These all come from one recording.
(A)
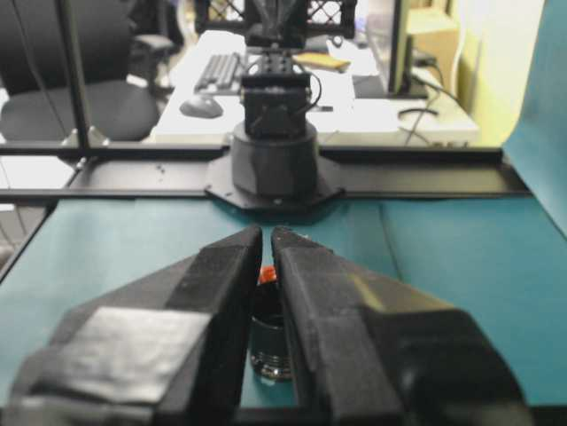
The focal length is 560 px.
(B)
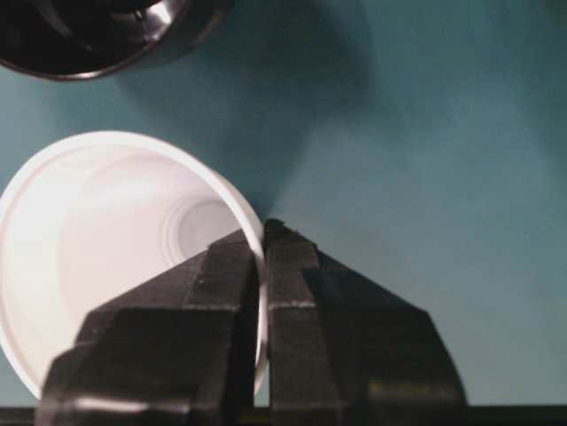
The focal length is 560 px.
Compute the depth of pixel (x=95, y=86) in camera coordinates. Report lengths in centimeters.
19.8 cm
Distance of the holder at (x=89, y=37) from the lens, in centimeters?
18.4 cm
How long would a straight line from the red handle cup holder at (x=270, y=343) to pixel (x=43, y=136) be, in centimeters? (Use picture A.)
131.1 cm
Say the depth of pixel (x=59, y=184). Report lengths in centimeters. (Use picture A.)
88.6 cm
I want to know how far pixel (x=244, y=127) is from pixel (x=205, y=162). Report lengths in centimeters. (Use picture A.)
21.3 cm
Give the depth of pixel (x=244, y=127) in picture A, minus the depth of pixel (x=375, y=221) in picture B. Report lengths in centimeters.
53.7 cm
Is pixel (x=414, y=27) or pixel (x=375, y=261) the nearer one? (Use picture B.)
Pixel (x=414, y=27)
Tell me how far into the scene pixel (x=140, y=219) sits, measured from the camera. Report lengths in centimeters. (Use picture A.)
76.5 cm
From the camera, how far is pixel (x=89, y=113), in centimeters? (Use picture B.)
20.2 cm
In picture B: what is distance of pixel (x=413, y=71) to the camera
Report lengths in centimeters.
19.0 cm
